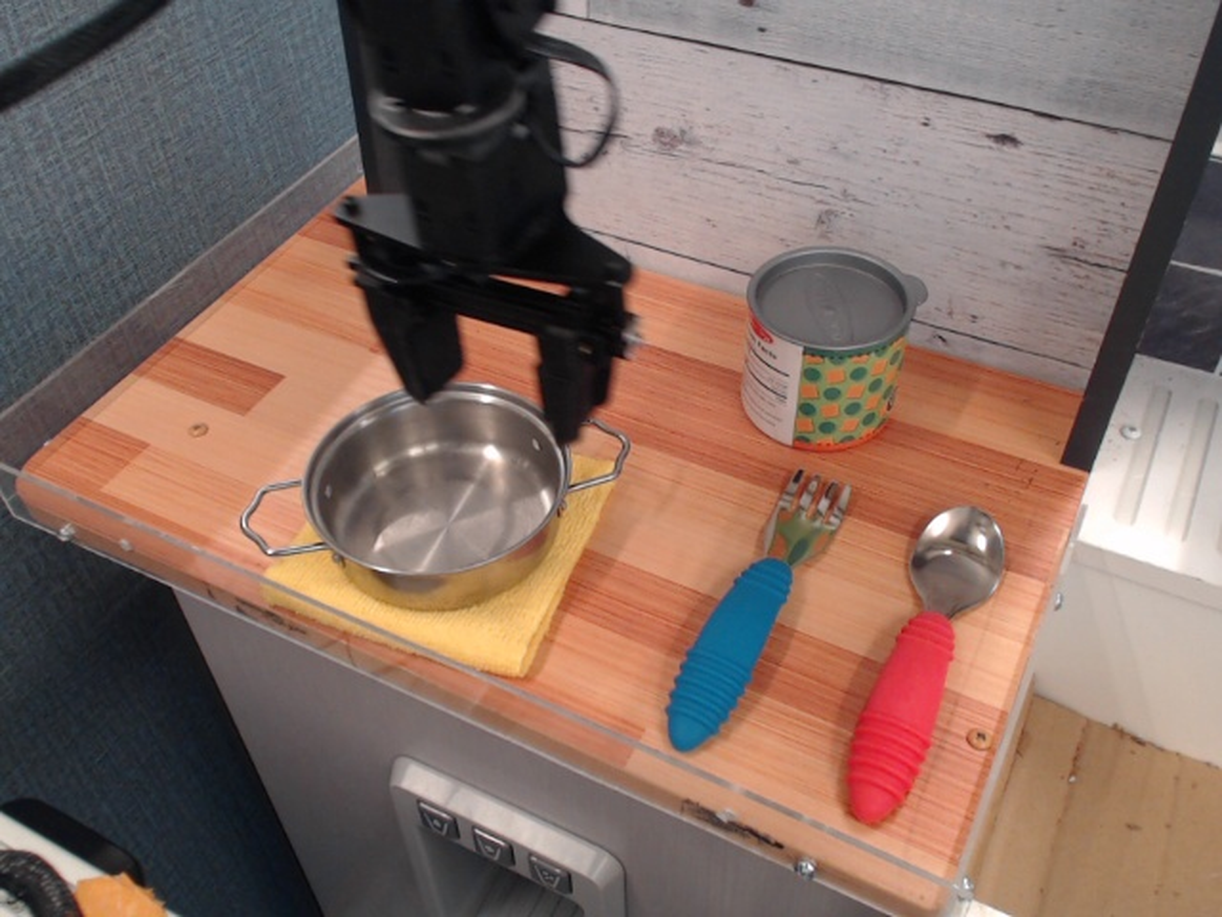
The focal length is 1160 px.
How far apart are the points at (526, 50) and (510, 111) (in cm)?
1.6
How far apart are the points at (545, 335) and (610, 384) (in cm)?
4.3
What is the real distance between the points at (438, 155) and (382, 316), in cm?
6.9
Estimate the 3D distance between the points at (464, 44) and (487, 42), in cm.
1.2
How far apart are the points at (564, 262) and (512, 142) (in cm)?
3.6
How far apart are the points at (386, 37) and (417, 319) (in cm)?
10.7
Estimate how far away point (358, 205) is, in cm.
36.2
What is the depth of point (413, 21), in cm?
28.9
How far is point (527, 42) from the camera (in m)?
0.305
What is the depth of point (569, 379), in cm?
34.5
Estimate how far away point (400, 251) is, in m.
0.365
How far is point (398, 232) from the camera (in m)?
0.349
